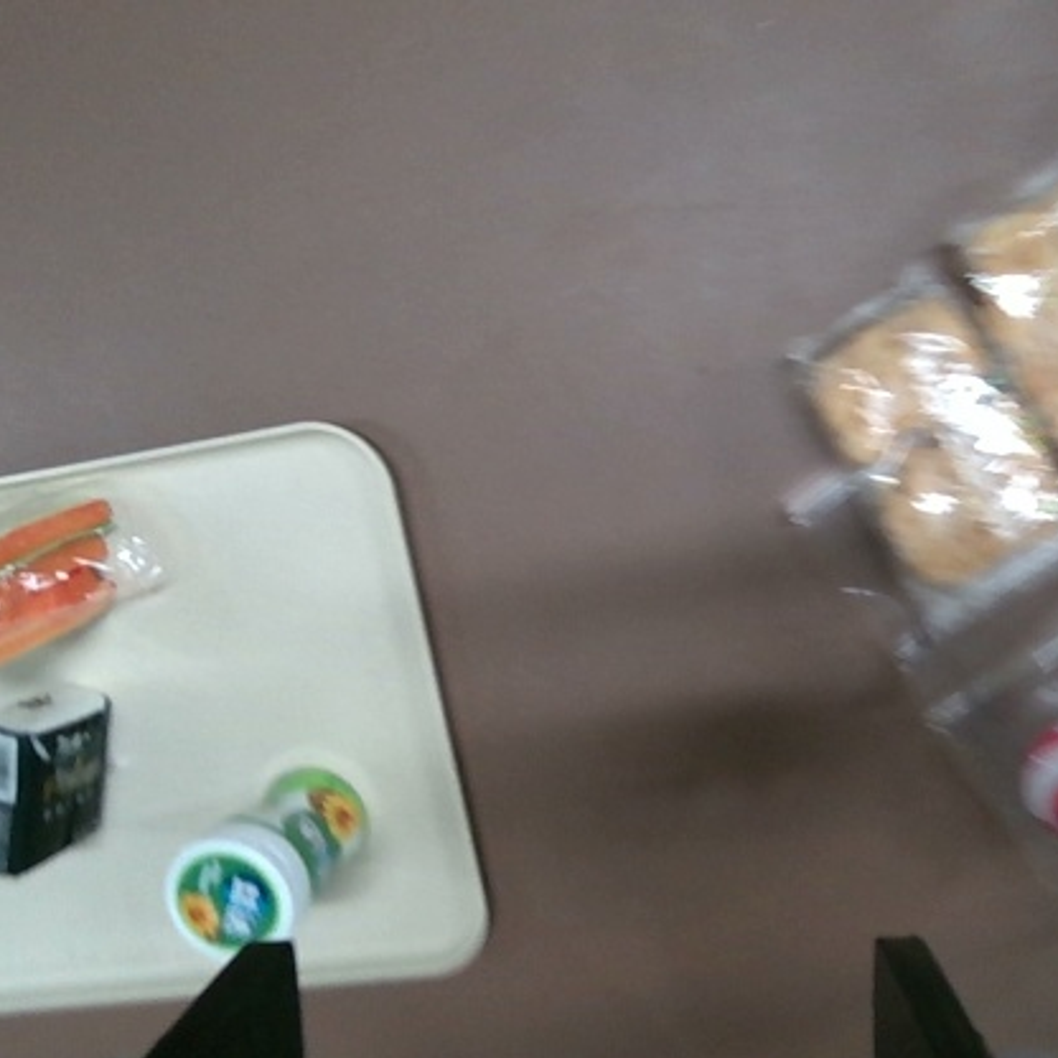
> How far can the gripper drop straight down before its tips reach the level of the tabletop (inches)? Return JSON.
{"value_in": 11.1}
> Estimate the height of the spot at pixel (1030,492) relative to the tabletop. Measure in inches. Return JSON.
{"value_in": 2.1}
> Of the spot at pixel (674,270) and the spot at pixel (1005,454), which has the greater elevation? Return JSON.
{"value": "spot at pixel (1005,454)"}
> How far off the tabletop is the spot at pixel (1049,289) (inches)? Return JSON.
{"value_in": 1.6}
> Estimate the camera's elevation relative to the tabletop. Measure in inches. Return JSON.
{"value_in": 16.5}
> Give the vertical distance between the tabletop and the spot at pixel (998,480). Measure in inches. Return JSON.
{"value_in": 2.1}
